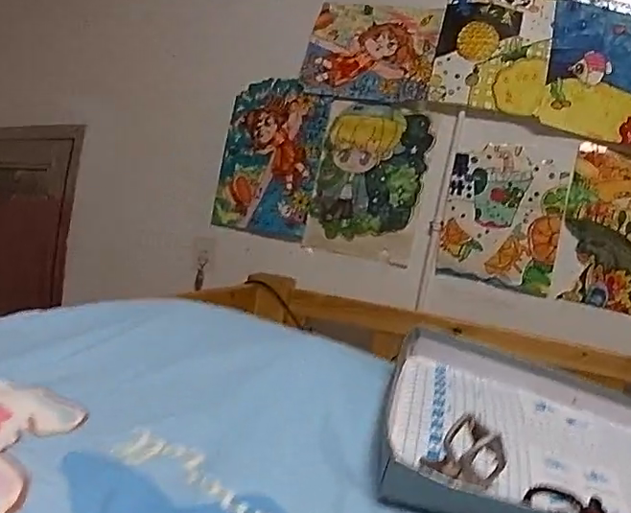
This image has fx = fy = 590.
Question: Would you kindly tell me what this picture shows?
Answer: It shows a bedroom with a blue-covered bed, an open box lying on it, and bright cartoon drawings on the wall behind.

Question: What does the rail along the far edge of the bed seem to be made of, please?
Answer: It looks like wood.

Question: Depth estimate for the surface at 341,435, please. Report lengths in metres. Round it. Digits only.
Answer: 0.4

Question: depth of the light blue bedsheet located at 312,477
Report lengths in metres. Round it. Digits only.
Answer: 0.4

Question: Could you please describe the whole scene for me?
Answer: A bed with light blue bedding fills the lower part of the view, with a shallow grey box containing a few dark items resting on it at the right. Behind the bed's wooden rail, a pale wall is decorated with colourful cartoon-style pictures of characters and fruit. Part of a dark reddish-brown door is visible on the left.

